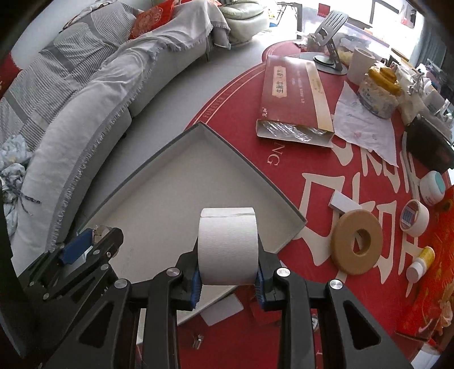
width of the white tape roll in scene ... 1.2in.
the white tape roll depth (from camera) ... 3.4in.
